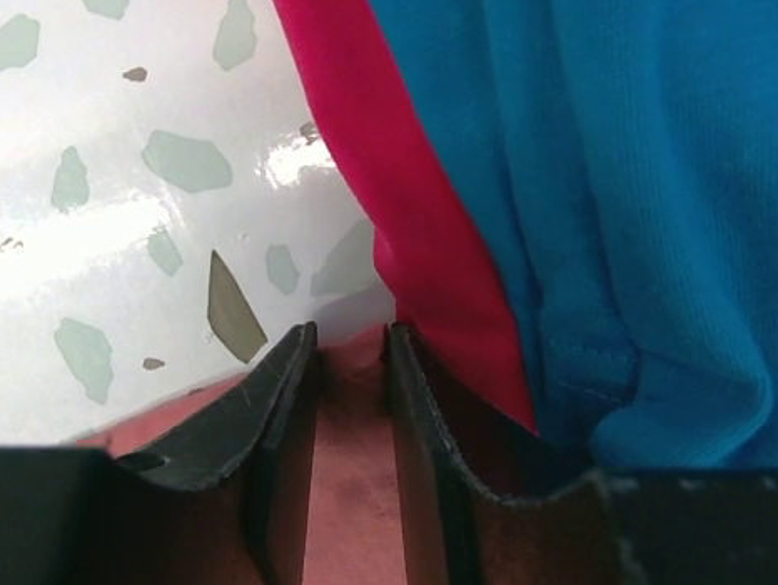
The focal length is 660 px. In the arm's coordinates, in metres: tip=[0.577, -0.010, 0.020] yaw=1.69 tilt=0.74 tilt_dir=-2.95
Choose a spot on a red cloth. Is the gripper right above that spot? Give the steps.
Red cloth: at (431, 256)
Going straight down, the gripper lands at: (351, 340)
Offset right in the image ~ 0.017 m
Offset up in the image ~ 0.021 m
Image right, in the arm's axes = (cos(yaw), sin(yaw)) = (cos(1.69), sin(1.69)) = (-0.119, 0.993)
Image up, in the arm's axes = (-sin(yaw), cos(yaw)) = (-0.993, -0.119)
Move = offset right * image right + offset up * image up = 0.017 * (-0.119, 0.993) + 0.021 * (-0.993, -0.119) = (-0.023, 0.014) m
New position = tip + move = (0.577, -0.010) + (-0.023, 0.014) = (0.554, 0.004) m
Length of the move = sqrt((-0.023)**2 + 0.014**2) = 0.027 m
Lined up (within 0.02 m)? 0.027 >= 0.02, so no
